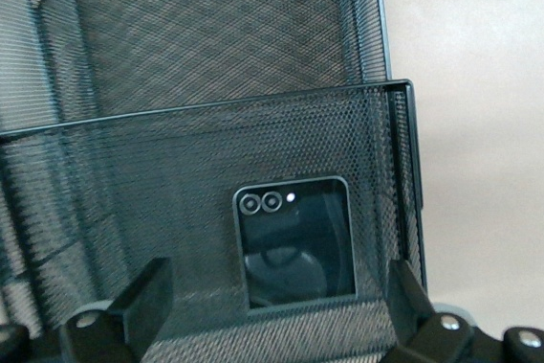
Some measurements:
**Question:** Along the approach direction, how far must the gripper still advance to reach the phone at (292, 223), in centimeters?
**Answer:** approx. 6.5 centimeters

